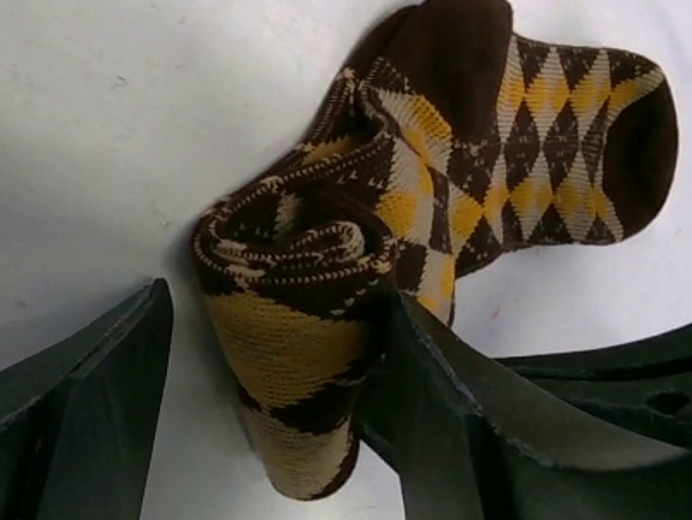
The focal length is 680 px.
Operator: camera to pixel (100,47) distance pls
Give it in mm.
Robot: Around 128 mm.
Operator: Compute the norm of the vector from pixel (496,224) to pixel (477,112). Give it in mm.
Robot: Around 49 mm.
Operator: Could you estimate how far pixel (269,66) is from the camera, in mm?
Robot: Around 160 mm.
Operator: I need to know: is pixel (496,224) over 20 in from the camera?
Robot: No.
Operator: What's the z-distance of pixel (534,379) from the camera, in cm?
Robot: Around 17.7 cm.
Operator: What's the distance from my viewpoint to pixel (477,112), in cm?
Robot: Around 20.1 cm.
